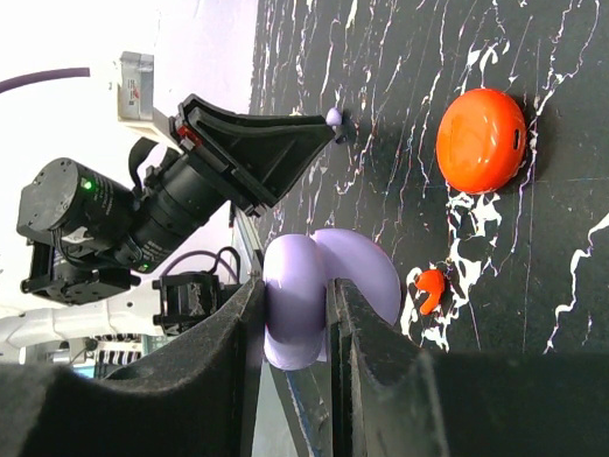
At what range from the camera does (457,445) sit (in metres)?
0.034

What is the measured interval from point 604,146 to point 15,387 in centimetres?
19.2

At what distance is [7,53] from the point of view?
680 millimetres

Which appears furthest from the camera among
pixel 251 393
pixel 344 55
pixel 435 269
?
pixel 344 55

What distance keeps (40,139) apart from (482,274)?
74.4 centimetres

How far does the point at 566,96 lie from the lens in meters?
0.182

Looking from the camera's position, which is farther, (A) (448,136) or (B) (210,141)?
(B) (210,141)

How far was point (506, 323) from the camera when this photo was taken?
0.702 ft

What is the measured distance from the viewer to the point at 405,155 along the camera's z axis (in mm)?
301

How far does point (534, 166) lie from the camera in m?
0.198

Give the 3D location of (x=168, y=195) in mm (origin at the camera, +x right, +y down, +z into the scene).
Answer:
(-108, -27, 371)

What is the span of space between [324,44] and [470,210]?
10.62 inches

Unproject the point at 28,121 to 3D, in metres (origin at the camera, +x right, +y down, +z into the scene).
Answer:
(-0.429, -0.166, 0.727)

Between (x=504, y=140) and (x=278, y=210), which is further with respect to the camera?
(x=278, y=210)

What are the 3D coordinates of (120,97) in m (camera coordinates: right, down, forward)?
(-0.126, -0.090, 0.320)

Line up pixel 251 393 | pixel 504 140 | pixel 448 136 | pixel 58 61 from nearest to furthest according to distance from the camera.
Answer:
pixel 251 393 < pixel 504 140 < pixel 448 136 < pixel 58 61

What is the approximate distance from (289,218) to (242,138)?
0.675 feet

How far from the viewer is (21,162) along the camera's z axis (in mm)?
752

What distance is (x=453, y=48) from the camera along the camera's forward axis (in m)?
0.251

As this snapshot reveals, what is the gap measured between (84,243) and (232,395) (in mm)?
311

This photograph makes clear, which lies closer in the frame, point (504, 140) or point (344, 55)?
point (504, 140)

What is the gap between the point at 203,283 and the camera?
605mm

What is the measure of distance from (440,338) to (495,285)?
0.192 ft
